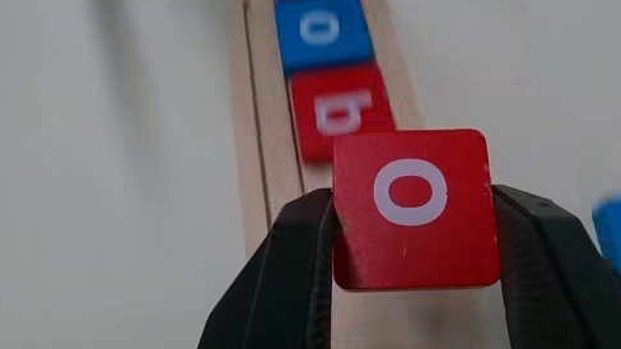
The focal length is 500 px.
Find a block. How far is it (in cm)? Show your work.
Pixel: (411, 189)
Edge pixels: (413, 132), (418, 288)
Size in the image = √((418 - 413)² + (288 - 132)²) = 156 px
Physical size ≈ 3.0 cm
Distance = focal length · physical size / size in the image = 500 · 3.0 / 156 = 9.6 cm
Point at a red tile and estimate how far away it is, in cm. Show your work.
Pixel: (337, 102)
Edge pixels: (296, 120), (390, 104)
Size in the image = √((390 - 296)² + (120 - 104)²) = 95 px
Physical size ≈ 3.1 cm
Distance = focal length · physical size / size in the image = 500 · 3.1 / 95 = 16.3 cm
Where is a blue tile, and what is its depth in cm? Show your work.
Pixel: (321, 28)
Edge pixels: (279, 37), (366, 22)
Size in the image = √((366 - 279)² + (37 - 22)²) = 88 px
Physical size ≈ 3.1 cm
Distance = focal length · physical size / size in the image = 500 · 3.1 / 88 = 17.6 cm
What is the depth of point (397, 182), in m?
0.096
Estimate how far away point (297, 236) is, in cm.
7.9
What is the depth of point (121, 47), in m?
0.207
